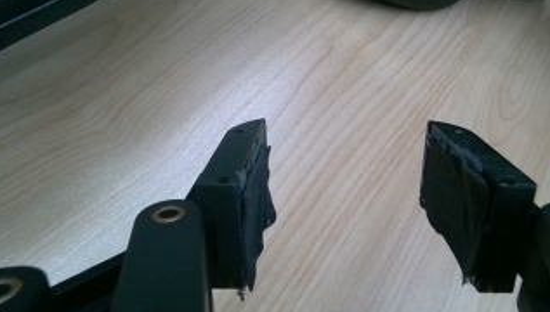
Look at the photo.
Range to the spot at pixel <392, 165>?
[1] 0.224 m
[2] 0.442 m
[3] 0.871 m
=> 1
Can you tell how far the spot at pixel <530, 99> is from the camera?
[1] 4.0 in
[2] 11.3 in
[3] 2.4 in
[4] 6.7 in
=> 2
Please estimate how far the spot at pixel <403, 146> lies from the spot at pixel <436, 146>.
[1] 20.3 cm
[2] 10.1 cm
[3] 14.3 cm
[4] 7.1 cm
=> 3
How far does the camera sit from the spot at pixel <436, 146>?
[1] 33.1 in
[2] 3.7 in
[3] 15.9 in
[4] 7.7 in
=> 2
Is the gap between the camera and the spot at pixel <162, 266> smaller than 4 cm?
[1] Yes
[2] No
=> 2
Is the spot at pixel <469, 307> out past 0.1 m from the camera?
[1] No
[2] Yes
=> 2
